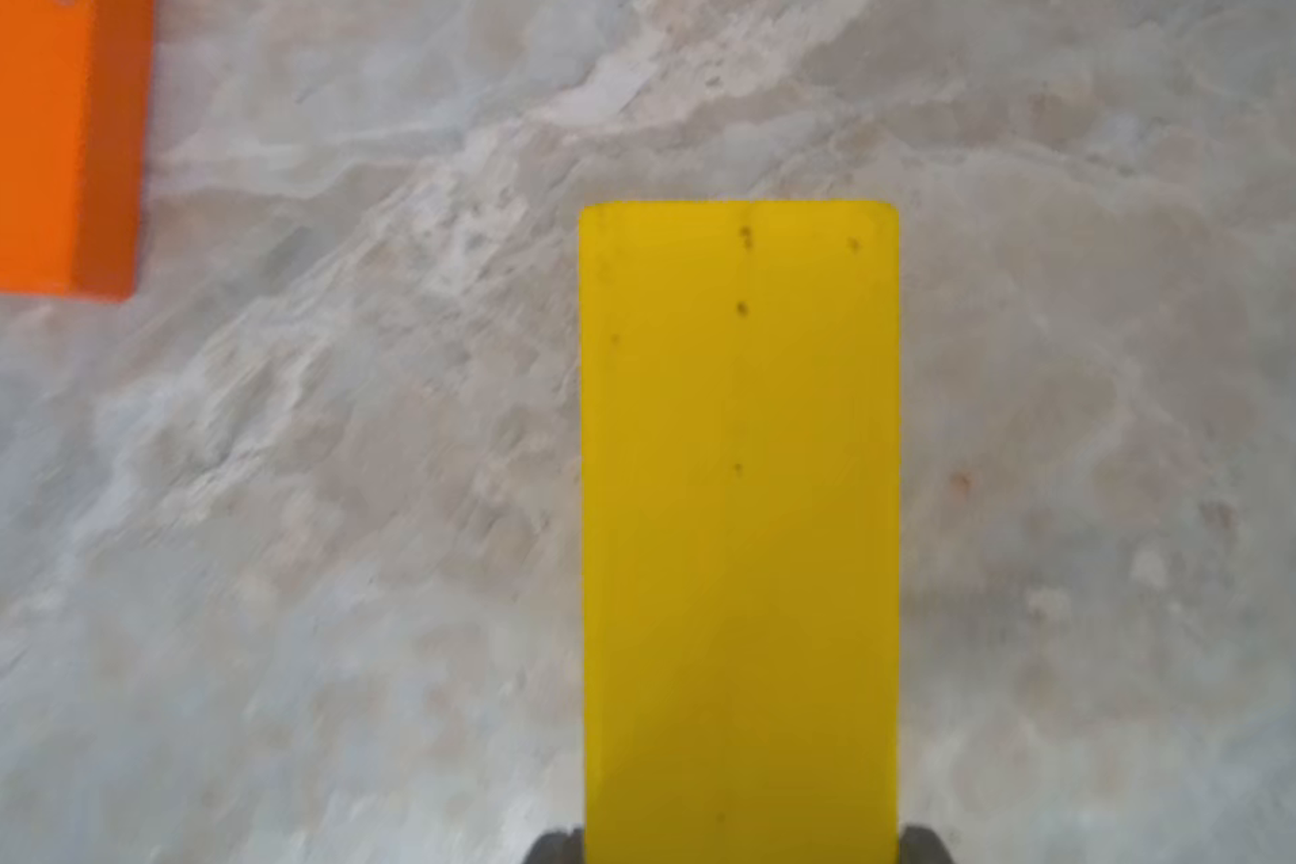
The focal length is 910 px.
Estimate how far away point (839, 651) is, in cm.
8.3
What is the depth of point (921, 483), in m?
0.14
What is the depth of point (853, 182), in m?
0.14
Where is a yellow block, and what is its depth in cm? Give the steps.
Position in the image: (736, 304)
Edge pixels: (584, 658), (896, 658)
Apparent span = 896 - 584 = 312 px
Real span ≈ 2.9 cm
Distance from the camera = focal length * real span / apparent span = 910 * 2.9 / 312 = 8.5 cm
